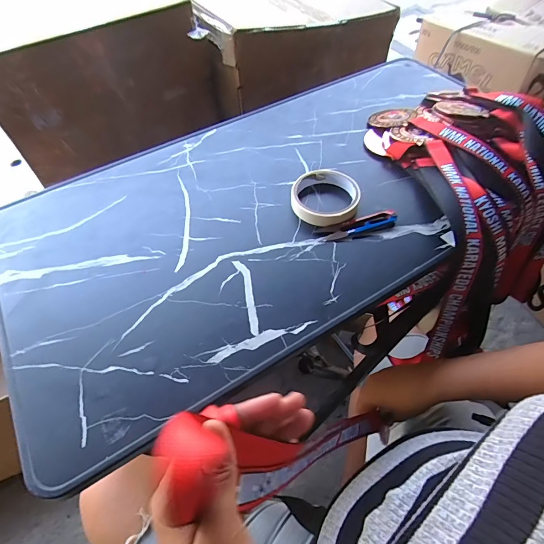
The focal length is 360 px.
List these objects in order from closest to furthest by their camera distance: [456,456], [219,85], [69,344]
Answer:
1. [456,456]
2. [69,344]
3. [219,85]

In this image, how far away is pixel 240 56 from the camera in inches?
27.61

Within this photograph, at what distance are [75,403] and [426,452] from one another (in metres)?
0.343

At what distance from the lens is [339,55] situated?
73.7cm

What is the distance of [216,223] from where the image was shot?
460mm

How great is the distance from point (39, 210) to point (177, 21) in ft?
1.413

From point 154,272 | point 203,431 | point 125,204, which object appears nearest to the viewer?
point 203,431

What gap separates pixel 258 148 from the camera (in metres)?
0.549

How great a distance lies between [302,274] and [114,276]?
0.220 metres

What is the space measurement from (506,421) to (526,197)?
0.321 m

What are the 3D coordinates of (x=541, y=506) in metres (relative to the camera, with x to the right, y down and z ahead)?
(0.146, 0.127, 0.193)

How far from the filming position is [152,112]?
0.716 m

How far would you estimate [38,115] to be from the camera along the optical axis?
621 millimetres

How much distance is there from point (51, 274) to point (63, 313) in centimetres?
6.2

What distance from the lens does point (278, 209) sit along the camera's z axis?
472 millimetres

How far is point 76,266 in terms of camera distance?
1.391 feet

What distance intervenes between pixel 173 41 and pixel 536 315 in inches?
49.28

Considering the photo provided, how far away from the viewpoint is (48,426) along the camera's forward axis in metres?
0.318

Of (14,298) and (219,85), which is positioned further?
(219,85)

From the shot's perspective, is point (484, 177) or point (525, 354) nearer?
point (525, 354)

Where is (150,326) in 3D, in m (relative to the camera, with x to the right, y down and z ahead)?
(-0.127, 0.058, 0.373)

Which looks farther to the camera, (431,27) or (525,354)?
(431,27)

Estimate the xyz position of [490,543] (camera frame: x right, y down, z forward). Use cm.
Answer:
(11.7, 14.5, 19.1)
